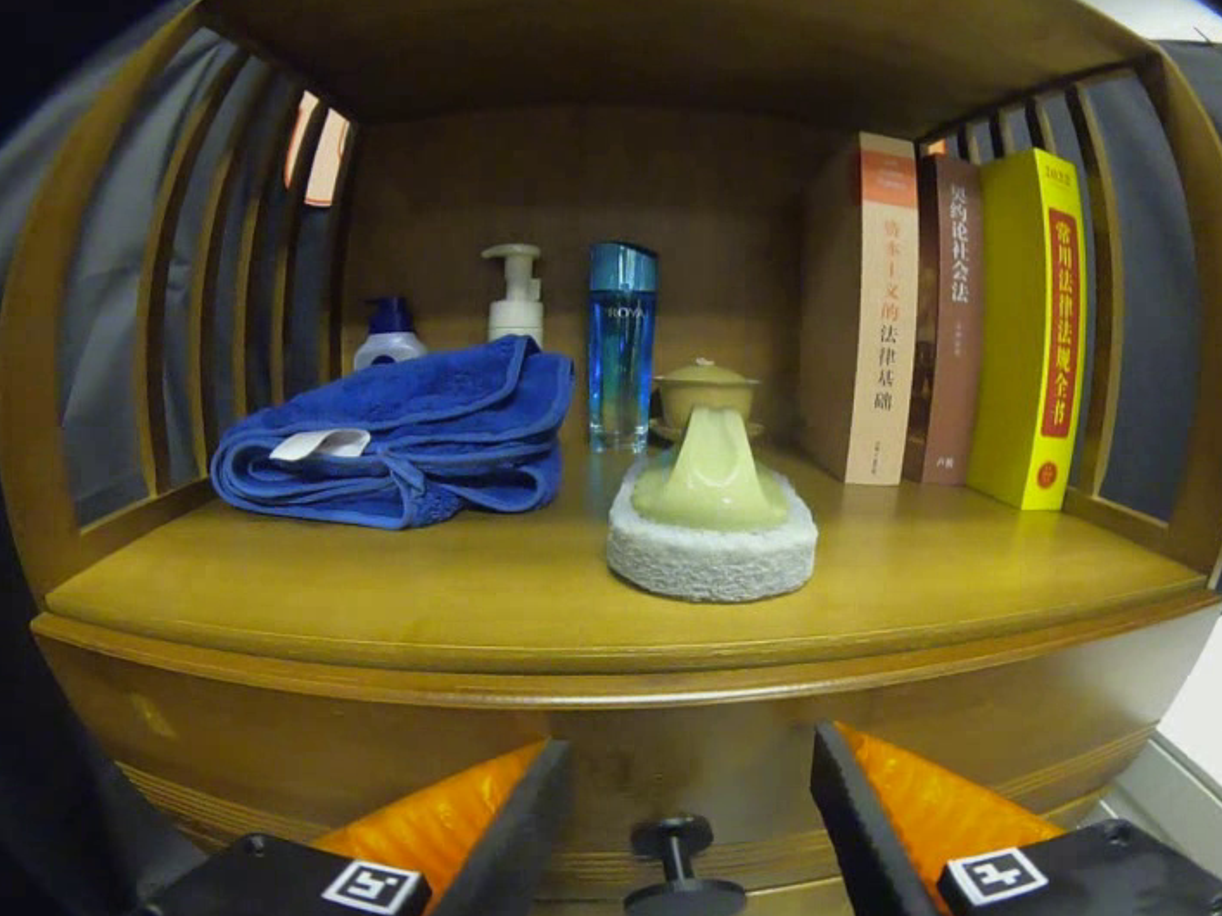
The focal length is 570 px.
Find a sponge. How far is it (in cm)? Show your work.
Location: (735, 567)
Opposite edges: (610, 522), (814, 547)
Span in the image = √((814 - 610)² + (547 - 522)²) = 206 px
Actual span ≈ 7.0 cm
Depth = focal length · actual span / span in the image = 570 · 7.0 / 206 = 19.4 cm
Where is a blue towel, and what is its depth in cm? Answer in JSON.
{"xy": [458, 412], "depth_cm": 25.2}
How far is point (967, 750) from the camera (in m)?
0.17
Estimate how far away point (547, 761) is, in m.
0.13
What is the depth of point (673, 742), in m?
0.15
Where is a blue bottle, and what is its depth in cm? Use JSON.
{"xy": [619, 337], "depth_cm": 41.3}
